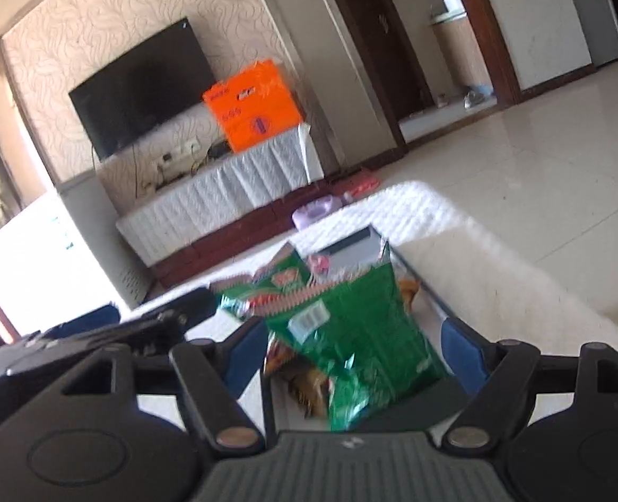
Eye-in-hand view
[INFO] the spot at (270, 27) z-depth: 2.0 m.
[INFO] depth of the spot at (126, 136): 2.1 m.
[INFO] the spot at (33, 224) distance from lens: 1.7 m.
